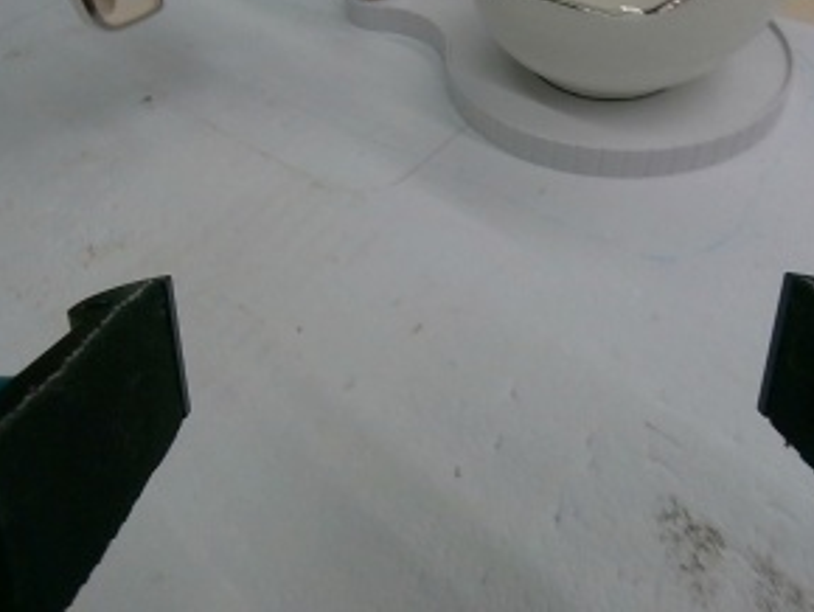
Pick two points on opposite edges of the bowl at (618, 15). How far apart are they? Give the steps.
Physical size ≈ 11.3 cm
Edges: (481, 18), (770, 18)
Apparent size = 770 - 481 = 289 px
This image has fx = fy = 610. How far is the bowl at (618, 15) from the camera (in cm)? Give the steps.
Depth = focal length × physical size / apparent size = 610 × 11.3 / 289 = 23.9 cm
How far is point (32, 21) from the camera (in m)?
0.421
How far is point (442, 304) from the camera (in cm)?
23.0
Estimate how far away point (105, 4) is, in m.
0.285
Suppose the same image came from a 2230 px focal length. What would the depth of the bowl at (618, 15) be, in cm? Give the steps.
Depth = focal length × physical size / apparent size = 2230 × 11.3 / 289 = 87.2 cm
